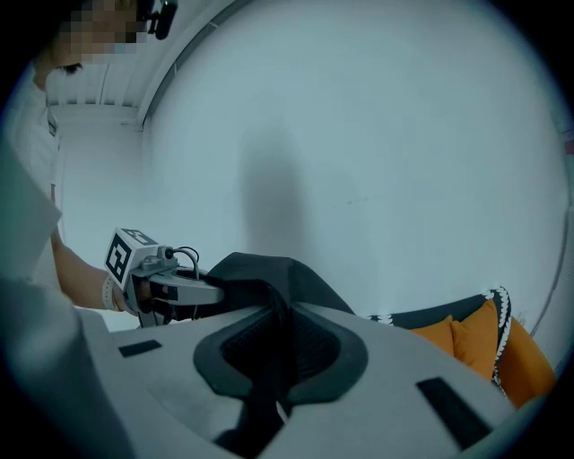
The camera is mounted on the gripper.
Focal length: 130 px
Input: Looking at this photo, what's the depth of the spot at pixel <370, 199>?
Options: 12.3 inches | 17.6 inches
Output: 12.3 inches
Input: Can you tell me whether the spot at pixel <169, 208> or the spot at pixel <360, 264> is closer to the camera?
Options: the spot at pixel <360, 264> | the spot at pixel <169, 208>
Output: the spot at pixel <360, 264>
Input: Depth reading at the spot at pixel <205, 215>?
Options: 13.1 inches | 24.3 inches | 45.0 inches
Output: 24.3 inches
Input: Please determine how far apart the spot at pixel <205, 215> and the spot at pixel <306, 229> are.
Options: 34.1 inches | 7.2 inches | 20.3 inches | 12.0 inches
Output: 20.3 inches
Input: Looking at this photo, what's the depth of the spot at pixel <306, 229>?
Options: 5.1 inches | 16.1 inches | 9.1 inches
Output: 16.1 inches
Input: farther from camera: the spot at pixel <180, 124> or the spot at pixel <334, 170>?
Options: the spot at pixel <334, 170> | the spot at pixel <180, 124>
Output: the spot at pixel <180, 124>
